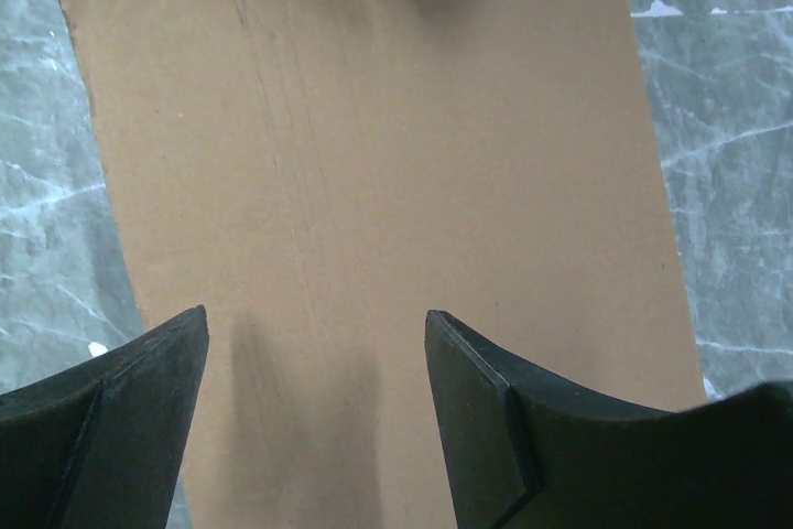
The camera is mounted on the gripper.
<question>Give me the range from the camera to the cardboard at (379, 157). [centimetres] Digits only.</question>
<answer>18.9</answer>
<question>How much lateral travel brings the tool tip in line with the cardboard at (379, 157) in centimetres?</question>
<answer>2.3 to the right</answer>
